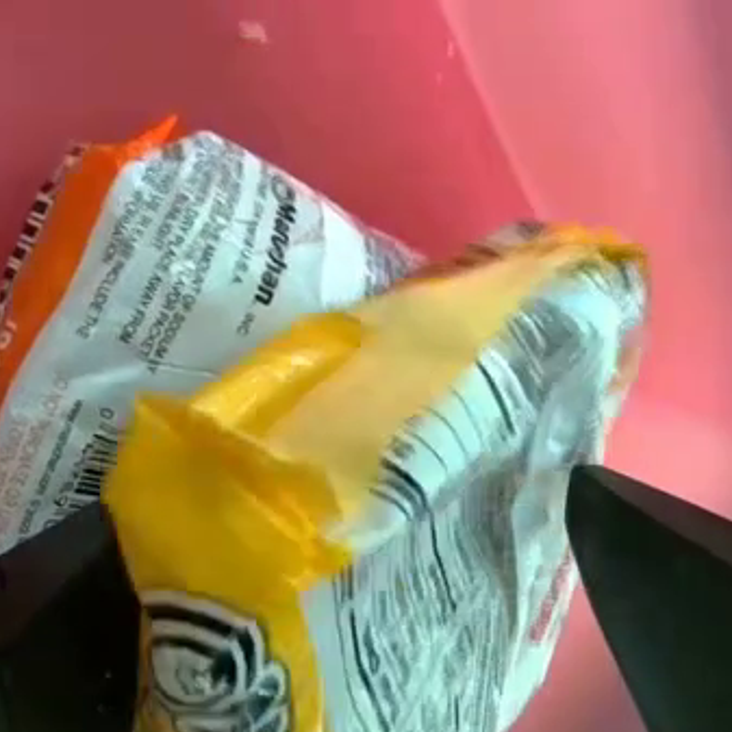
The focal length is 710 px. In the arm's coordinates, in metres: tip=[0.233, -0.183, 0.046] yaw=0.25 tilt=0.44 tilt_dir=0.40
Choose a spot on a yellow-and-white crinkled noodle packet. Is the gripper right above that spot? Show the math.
Yellow-and-white crinkled noodle packet: at (389, 500)
Spot straight below the gripper: (390, 506)
Gap right in the picture ≈ -0.016 m
Gap up in the picture ≈ 0.017 m
Picture right, in the arm's axes = (cos(yaw), sin(yaw)) = (cos(0.25), sin(0.25)) = (0.969, 0.247)
Picture up, in the arm's axes = (-sin(yaw), cos(yaw)) = (-0.247, 0.969)
Move = gap right × picture right + gap up × picture up = -0.016 × (0.969, 0.247) + 0.017 × (-0.247, 0.969) = (-0.020, 0.013) m
Goal = tip + move = (0.233, -0.183) + (-0.020, 0.013) = (0.213, -0.170) m
Length of the move = √((-0.020)² + 0.013²) = 0.024 m
Lined up (within 0.02 m)? 0.024 ≥ 0.02, so no
